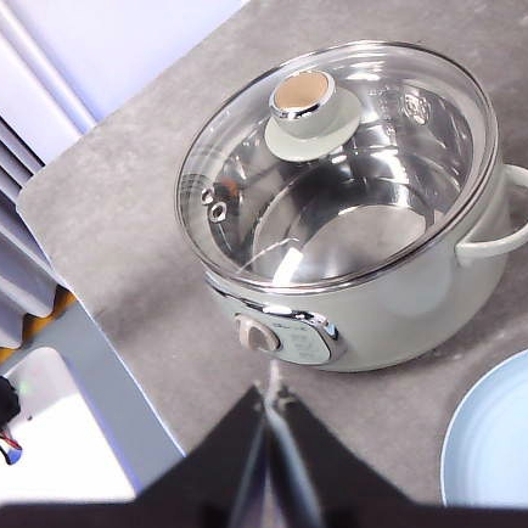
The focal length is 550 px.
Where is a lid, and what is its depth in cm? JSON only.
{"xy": [383, 127], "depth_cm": 45.5}
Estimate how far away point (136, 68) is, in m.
1.34
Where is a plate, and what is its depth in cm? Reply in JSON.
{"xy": [518, 428], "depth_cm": 37.7}
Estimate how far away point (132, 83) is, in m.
1.36
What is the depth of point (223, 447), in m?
0.10
